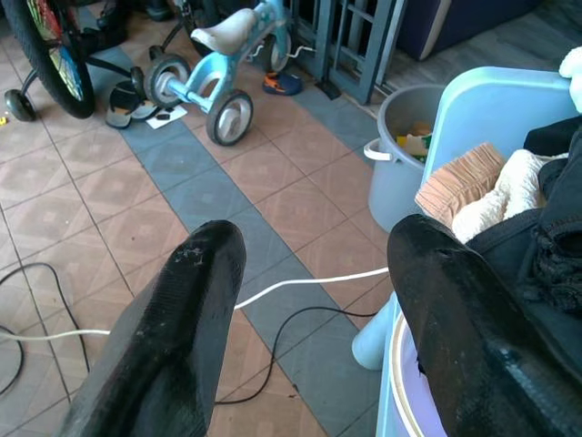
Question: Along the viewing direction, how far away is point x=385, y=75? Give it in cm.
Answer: about 134.6 centimetres

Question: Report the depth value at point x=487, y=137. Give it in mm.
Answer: about 374 millimetres

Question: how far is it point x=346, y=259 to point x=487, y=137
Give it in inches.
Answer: about 25.0 inches

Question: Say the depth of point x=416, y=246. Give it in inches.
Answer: about 3.4 inches

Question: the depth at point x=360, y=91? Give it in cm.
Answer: about 128.2 centimetres

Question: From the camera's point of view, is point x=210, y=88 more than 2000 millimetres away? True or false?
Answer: false

